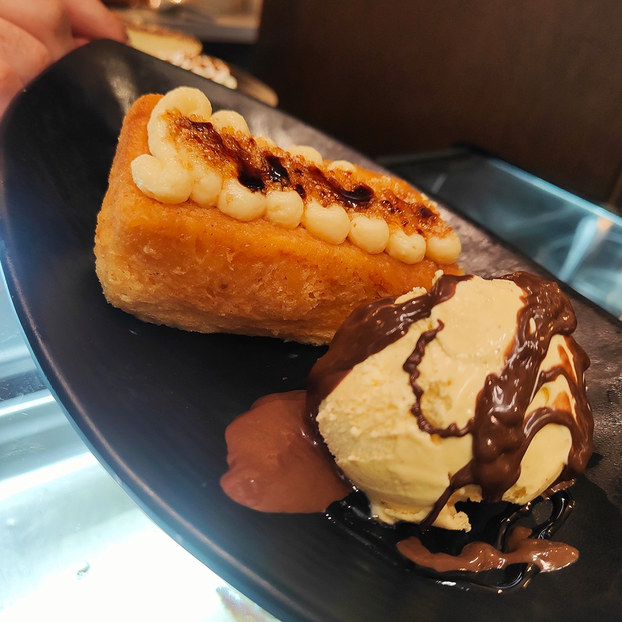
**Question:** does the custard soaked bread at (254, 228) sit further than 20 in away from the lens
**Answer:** No.

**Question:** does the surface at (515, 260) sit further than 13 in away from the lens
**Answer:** No.

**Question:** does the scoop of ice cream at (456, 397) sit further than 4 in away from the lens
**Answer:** Yes.

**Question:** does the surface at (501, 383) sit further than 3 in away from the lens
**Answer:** Yes.

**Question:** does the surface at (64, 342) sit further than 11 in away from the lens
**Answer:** No.

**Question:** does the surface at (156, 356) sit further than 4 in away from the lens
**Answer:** Yes.

